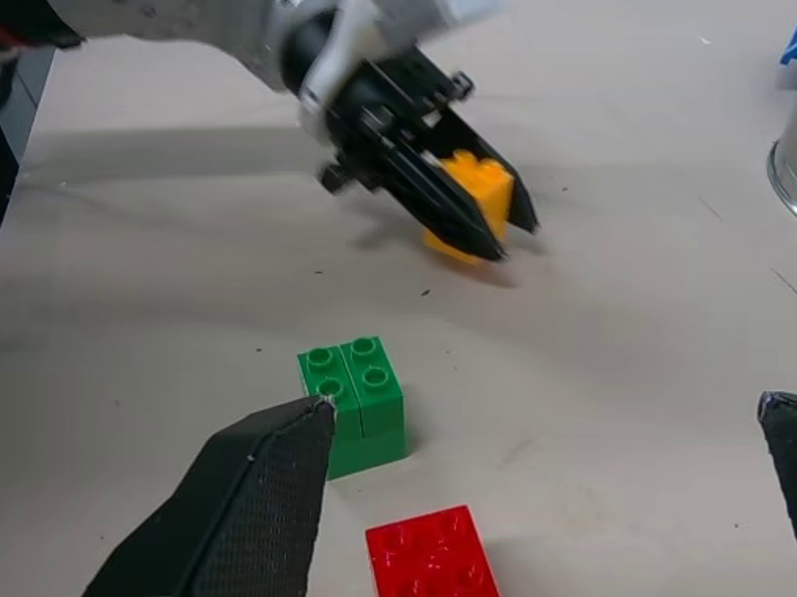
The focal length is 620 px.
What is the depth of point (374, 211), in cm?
33.9
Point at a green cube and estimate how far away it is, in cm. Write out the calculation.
Position in the image: (359, 404)
Edge pixels: (341, 344), (374, 466)
Apparent size = √((374 − 341)² + (466 − 344)²) = 126 px
Physical size ≈ 4.5 cm
Distance = focal length × physical size ÷ apparent size = 620 × 4.5 ÷ 126 = 22.1 cm
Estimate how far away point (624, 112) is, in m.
0.46
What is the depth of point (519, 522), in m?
0.21
